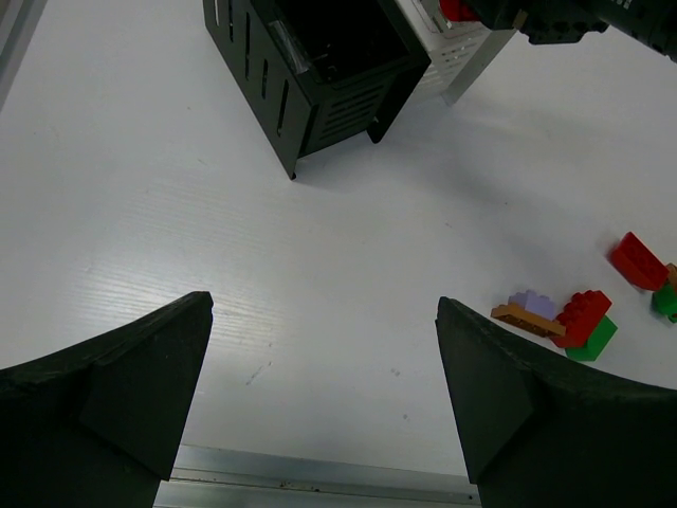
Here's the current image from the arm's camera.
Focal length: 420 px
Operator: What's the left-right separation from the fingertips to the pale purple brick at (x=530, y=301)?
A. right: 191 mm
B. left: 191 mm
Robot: A
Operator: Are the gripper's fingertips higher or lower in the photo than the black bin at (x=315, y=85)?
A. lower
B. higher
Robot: A
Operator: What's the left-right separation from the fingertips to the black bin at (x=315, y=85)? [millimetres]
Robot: left: 11 mm
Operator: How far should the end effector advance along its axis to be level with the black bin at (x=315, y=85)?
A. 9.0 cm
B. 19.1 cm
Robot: B
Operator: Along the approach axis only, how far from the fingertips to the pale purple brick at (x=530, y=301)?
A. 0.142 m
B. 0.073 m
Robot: A
